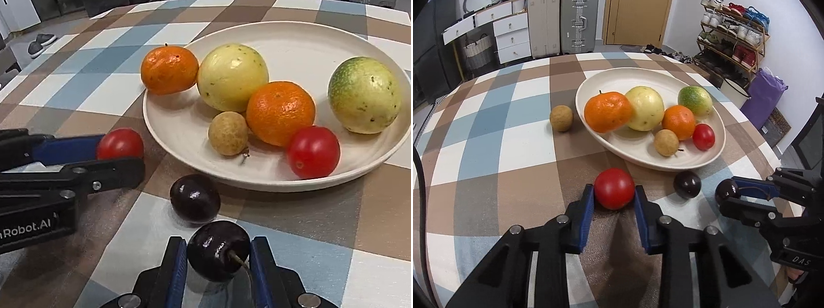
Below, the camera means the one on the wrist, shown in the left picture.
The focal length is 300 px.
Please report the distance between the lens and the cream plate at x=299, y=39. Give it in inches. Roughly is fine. about 10 inches
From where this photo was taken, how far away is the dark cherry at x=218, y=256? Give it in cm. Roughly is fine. about 12 centimetres
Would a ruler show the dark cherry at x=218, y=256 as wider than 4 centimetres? no
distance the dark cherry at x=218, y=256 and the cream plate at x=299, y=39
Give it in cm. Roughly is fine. about 22 centimetres
